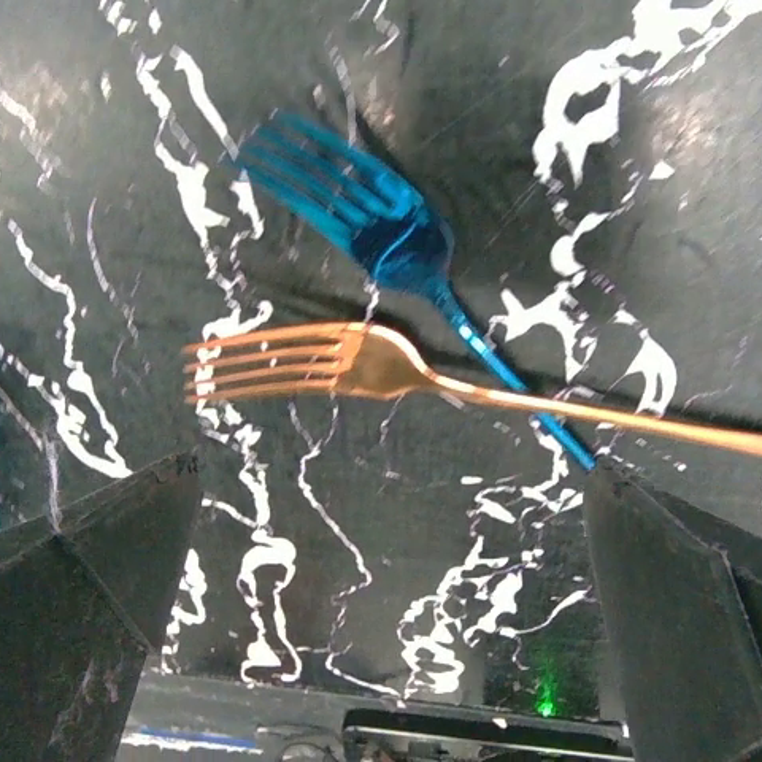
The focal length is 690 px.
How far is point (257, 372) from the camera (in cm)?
20.0
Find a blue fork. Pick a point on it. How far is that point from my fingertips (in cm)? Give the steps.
Where the fingertips would meet: pixel (385, 469), depth ≈ 14.9 cm
Blue fork: pixel (324, 178), depth ≈ 15.9 cm
Ahead = object depth − fingertip depth = 15.9 − 14.9 = 1.0 cm
Right of the fingertips ≈ -1.5 cm
Down from the fingertips ≈ -6.6 cm
Total distance = √(ahead² + right² + down²) = √(1.0² + (-1.5)² + (-6.6)²) = 6.8 cm
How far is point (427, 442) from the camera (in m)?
0.211
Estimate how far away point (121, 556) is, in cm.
11.0
